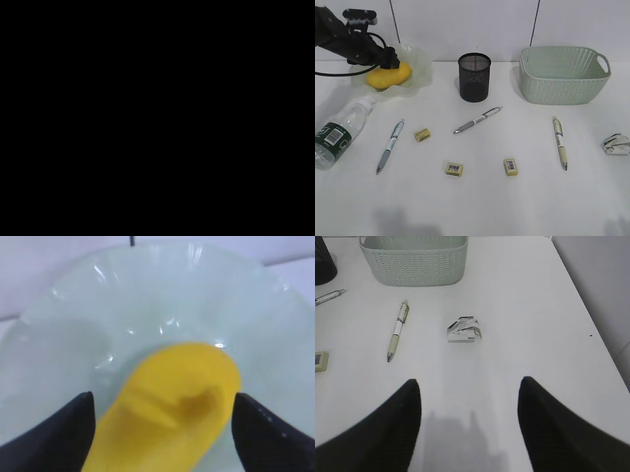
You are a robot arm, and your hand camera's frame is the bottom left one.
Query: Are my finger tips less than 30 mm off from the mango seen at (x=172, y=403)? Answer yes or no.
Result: yes
